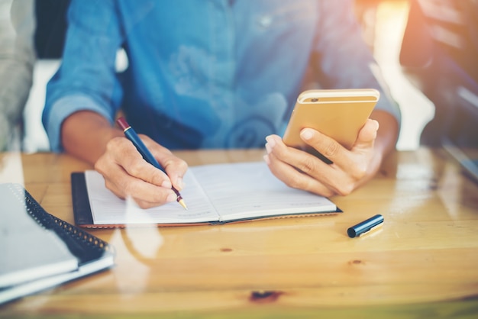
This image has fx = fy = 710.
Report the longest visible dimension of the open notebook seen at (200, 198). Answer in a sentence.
I make the open notebook seen at (200, 198) about 10.9 inches.
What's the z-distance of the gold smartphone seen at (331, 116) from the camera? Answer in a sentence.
The depth is 28.5 inches.
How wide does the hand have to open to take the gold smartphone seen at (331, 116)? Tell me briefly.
About 2.5 inches across.
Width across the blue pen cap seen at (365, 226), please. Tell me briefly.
0.4 inches
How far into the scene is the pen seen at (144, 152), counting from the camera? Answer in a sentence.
It's 28.5 inches away.
